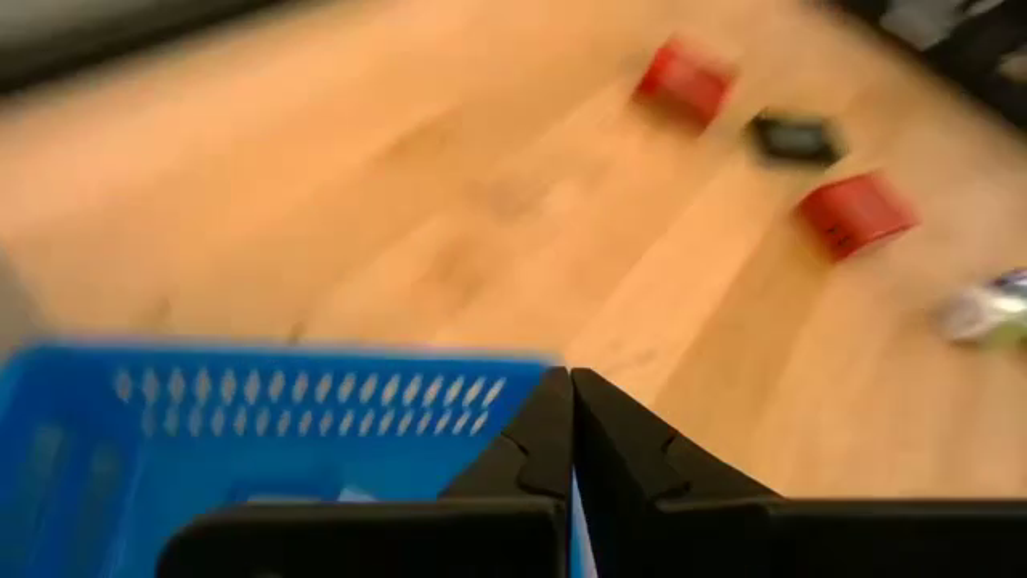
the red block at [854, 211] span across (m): 0.057
